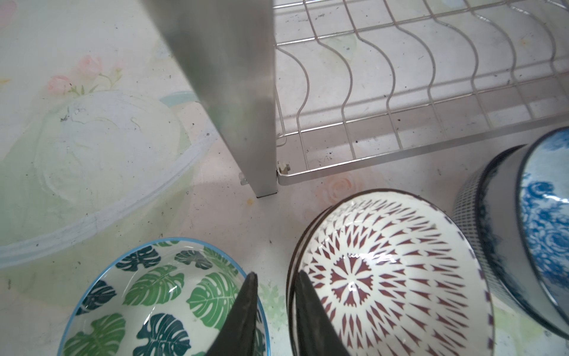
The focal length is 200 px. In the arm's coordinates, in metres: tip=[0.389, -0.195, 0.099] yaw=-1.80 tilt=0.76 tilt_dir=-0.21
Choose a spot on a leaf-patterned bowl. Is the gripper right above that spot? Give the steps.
Leaf-patterned bowl: pixel (155, 307)
Spot straight below the gripper: (277, 263)
Gap right in the image: about -0.096 m
Gap up in the image: about -0.028 m
Image right, in the arm's axes = (cos(yaw), sin(yaw)) = (cos(-1.80), sin(-1.80)) = (-0.227, -0.974)
Image up, in the arm's axes = (-sin(yaw), cos(yaw)) = (0.974, -0.227)
Move = gap right * image right + gap up * image up = -0.096 * (-0.227, -0.974) + (-0.028) * (0.974, -0.227) = (-0.005, 0.100) m
New position = tip + move = (0.389, -0.195) + (-0.005, 0.100) = (0.384, -0.095) m
Distance to move = sqrt((-0.005)^2 + 0.100^2) = 0.100 m
Lined up (within 0.02 m)? 0.100 >= 0.02, so no
